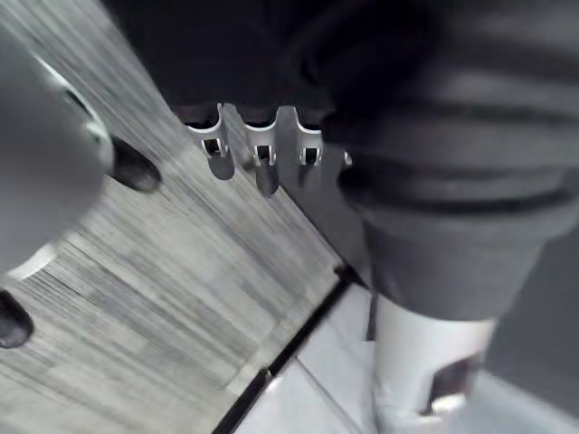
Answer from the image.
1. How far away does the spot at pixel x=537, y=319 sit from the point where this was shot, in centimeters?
26 centimeters
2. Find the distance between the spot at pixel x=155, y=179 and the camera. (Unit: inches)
21 inches
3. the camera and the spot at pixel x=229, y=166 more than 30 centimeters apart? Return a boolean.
false
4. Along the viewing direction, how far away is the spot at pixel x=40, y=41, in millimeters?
429 millimeters
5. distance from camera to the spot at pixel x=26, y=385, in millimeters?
494 millimeters
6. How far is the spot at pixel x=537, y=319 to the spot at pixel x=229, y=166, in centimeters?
31 centimeters
